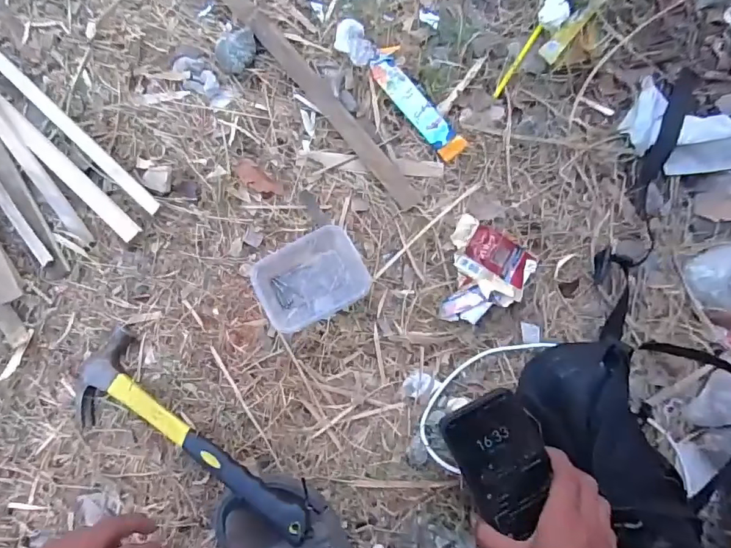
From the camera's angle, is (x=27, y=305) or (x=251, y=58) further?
(x=251, y=58)

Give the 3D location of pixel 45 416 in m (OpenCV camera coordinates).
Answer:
(-0.322, 0.143, 0.423)

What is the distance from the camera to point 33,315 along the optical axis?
1.431ft

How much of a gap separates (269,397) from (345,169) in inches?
10.63

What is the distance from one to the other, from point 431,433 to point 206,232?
0.33 meters

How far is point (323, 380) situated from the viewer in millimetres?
492

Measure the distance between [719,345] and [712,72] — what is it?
1.118 ft

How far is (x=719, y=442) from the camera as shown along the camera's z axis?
1.811 feet

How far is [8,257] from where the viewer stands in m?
0.44

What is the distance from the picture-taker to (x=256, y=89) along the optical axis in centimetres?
52.7

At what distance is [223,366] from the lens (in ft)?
1.51

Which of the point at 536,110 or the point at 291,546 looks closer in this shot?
the point at 291,546

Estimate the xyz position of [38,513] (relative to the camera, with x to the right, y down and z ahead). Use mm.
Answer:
(-317, 232, 406)

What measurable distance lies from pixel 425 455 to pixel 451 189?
294 millimetres

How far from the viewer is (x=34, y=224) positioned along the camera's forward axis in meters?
0.44

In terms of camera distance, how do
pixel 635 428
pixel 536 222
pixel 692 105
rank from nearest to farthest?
pixel 635 428 → pixel 536 222 → pixel 692 105

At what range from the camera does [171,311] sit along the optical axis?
464 millimetres

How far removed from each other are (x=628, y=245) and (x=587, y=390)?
0.699ft

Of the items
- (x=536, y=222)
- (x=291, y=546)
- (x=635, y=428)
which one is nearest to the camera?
(x=291, y=546)

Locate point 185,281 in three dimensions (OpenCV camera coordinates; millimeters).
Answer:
(-196, 9, 474)

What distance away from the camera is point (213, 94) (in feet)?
1.69

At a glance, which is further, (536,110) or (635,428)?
(536,110)

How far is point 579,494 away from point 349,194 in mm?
365
